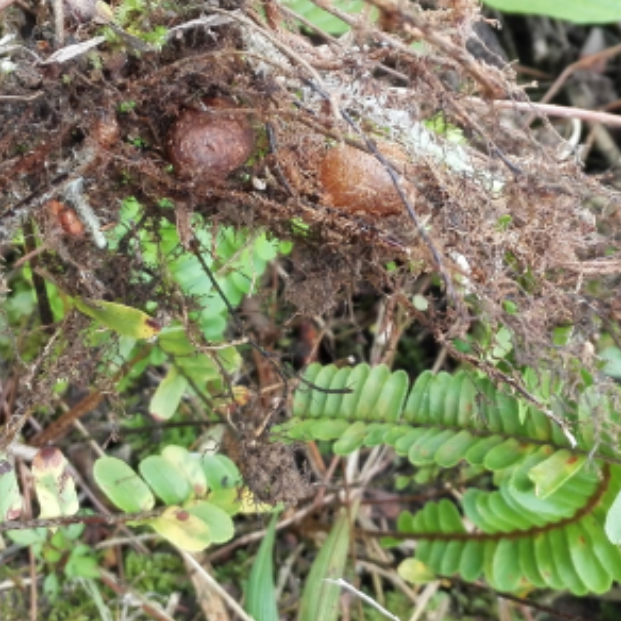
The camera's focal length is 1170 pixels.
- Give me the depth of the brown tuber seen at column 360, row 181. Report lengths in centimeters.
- ~25 centimeters
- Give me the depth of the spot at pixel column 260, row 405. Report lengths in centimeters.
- ~29 centimeters
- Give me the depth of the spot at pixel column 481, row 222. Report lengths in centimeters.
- ~26 centimeters
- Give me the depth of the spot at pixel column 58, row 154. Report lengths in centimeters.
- ~25 centimeters
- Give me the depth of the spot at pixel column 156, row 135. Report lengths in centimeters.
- ~25 centimeters
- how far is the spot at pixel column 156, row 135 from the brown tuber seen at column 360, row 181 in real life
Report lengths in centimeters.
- ~5 centimeters
